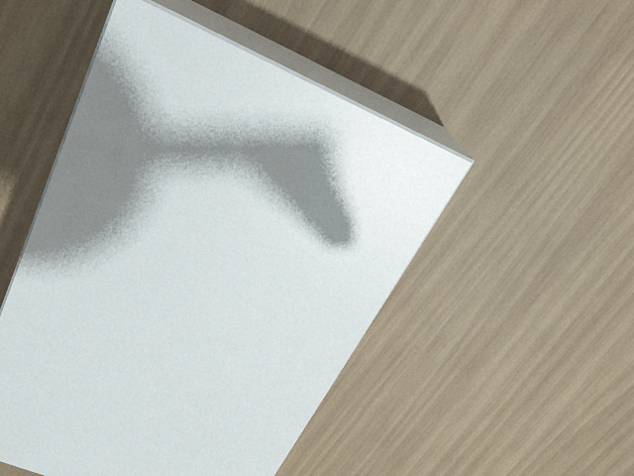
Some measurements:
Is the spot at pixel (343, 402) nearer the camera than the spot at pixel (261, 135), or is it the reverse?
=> The spot at pixel (261, 135).
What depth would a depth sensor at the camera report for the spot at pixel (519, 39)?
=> ~7.5 in.
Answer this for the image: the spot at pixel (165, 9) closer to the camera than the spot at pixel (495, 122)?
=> Yes.
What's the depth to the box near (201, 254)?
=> ~6.9 in.
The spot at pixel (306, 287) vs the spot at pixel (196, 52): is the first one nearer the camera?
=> No.
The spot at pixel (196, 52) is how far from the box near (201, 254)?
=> ~2.1 in.
